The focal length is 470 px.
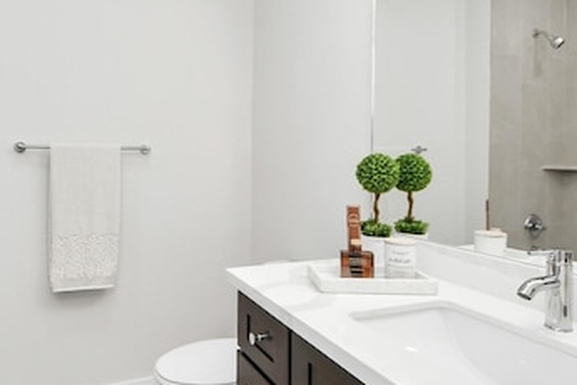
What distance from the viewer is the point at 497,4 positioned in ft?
4.19

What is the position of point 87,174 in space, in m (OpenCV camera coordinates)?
(-0.91, -0.08, 2.00)

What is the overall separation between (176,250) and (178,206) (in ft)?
0.72

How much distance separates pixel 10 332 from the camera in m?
1.94

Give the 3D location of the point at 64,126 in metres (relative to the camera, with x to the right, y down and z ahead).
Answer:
(-1.02, -0.30, 1.99)

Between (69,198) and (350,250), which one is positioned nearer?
(350,250)

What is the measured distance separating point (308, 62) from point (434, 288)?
1.11 m

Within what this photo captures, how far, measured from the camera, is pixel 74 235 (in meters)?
2.00

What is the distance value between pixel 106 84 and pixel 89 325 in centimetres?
114

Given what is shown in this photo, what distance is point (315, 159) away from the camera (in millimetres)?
1940

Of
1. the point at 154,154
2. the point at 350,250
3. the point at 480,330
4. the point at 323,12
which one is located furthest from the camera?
the point at 154,154

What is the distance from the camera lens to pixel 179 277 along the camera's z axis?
234cm

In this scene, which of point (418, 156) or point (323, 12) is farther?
point (323, 12)

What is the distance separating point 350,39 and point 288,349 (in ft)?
3.73

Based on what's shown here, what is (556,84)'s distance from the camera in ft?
3.76

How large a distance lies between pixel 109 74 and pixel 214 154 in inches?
25.8

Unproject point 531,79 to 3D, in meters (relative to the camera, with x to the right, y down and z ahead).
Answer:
(0.57, -0.28, 1.21)

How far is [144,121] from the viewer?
2174mm

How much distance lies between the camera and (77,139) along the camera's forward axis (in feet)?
6.64

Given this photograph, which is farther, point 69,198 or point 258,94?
point 258,94

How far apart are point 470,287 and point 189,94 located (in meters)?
1.56

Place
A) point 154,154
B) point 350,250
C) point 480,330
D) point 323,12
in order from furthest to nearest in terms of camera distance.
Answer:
point 154,154
point 323,12
point 350,250
point 480,330

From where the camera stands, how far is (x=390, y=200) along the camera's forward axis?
1.55 meters
